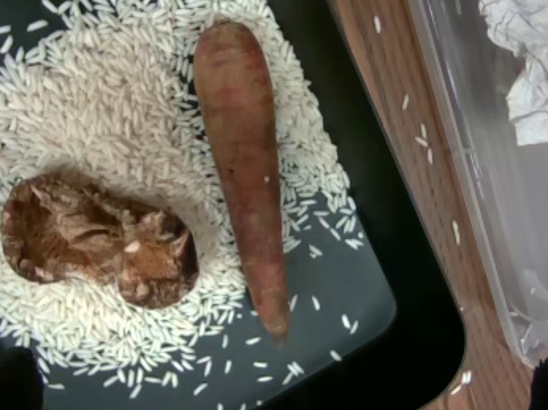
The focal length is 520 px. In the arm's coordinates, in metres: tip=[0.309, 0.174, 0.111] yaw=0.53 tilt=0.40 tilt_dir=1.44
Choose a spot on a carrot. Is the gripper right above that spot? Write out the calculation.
Carrot: pixel (232, 72)
Where the gripper would land: (211, 239)
Error right in the image ≈ 0.004 m
Error up in the image ≈ 0.062 m
Image right, in the arm's axes = (cos(yaw), sin(yaw)) = (cos(0.53), sin(0.53)) = (0.863, 0.506)
Image up, in the arm's axes = (-sin(yaw), cos(yaw)) = (-0.506, 0.863)
Move = error right * image right + error up * image up = 0.004 * (0.863, 0.506) + 0.062 * (-0.506, 0.863) = (-0.028, 0.056) m
New position = tip + move = (0.309, 0.174) + (-0.028, 0.056) = (0.281, 0.230) m
Length of the move = sqrt((-0.028)^2 + 0.056^2) = 0.063 m
Lined up (within 0.02 m)? 0.063 >= 0.02, so no
